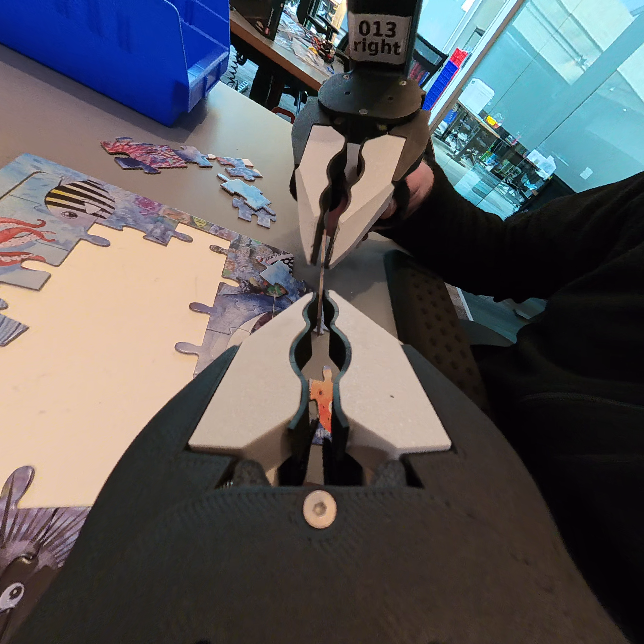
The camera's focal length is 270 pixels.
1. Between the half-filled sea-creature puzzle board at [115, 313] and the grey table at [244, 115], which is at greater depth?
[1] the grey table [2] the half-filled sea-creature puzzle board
1
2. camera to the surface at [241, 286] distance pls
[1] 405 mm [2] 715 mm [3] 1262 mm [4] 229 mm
4
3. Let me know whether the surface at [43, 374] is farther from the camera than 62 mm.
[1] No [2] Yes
2
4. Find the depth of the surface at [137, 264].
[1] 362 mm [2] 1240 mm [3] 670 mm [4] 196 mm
4
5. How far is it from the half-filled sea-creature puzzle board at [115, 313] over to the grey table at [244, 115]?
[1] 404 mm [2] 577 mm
1
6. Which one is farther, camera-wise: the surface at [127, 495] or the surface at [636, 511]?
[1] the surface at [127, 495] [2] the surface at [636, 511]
2
